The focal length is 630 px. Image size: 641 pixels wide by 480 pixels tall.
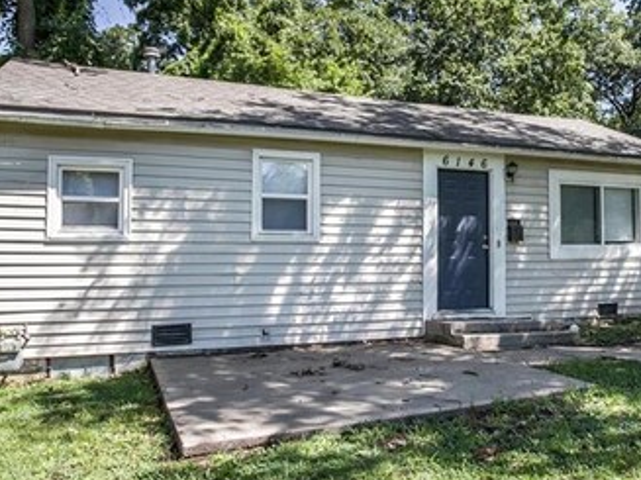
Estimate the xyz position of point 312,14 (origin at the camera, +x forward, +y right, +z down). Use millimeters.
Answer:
(22443, -224, -8085)

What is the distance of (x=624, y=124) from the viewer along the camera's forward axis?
2838 cm

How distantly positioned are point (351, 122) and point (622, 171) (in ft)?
15.2

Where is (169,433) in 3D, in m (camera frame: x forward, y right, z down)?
(4.65, -1.02, 1.34)

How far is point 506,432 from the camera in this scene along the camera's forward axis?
13.9 feet

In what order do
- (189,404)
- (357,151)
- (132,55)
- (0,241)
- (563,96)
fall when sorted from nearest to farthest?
1. (189,404)
2. (0,241)
3. (357,151)
4. (132,55)
5. (563,96)

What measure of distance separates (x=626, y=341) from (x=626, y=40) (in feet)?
72.8

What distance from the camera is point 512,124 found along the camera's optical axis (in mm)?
10606

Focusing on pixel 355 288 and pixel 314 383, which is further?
pixel 355 288

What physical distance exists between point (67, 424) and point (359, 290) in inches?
158

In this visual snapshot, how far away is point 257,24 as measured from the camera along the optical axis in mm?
18208

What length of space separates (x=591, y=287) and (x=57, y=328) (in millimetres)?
7342

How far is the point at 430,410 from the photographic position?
4667 mm

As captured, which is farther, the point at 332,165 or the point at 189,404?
the point at 332,165

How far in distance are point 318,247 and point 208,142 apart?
1.85 meters

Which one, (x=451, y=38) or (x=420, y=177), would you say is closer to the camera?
(x=420, y=177)

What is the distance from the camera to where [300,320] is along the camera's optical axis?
7991 millimetres

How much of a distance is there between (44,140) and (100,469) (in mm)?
4231

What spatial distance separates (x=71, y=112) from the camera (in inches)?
273

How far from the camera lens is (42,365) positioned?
7.09m

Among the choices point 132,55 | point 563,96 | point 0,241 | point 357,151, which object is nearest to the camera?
point 0,241

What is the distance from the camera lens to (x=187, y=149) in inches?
298

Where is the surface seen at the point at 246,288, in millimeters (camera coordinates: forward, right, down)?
(7769, -850, 572)
